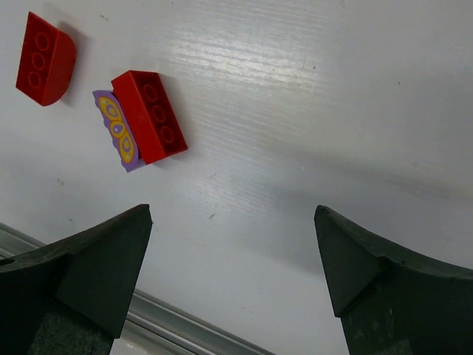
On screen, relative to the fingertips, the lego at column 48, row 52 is higher.
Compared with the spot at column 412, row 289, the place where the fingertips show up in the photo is higher.
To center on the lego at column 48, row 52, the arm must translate left.
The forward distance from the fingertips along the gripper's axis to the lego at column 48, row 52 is 13.6 cm.
